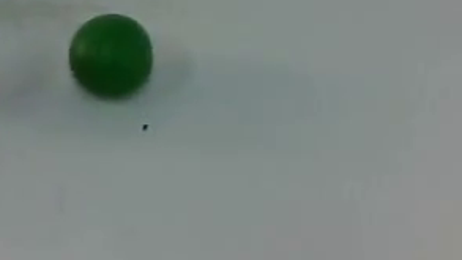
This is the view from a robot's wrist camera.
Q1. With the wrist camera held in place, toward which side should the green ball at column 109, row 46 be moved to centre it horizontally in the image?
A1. right

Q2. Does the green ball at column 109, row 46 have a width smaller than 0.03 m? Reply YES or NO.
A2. NO.

